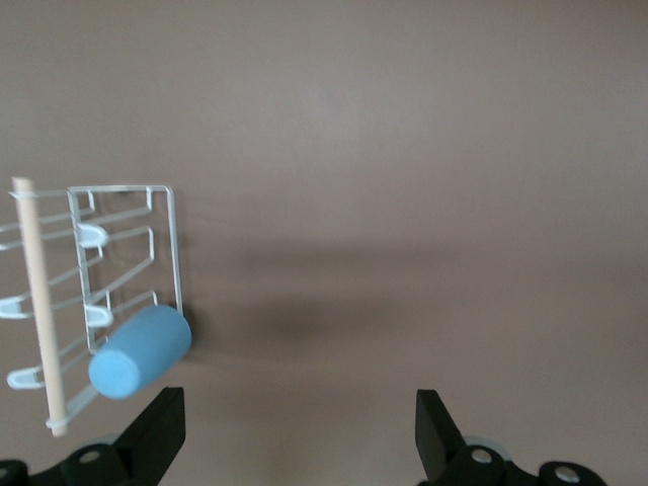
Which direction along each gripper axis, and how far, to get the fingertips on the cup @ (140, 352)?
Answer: left by 19.1 cm; down by 7.3 cm; forward by 24.8 cm
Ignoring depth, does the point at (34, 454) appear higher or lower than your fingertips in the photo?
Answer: lower
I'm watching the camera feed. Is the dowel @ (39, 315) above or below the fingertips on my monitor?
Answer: above
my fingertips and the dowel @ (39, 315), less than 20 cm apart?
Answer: no
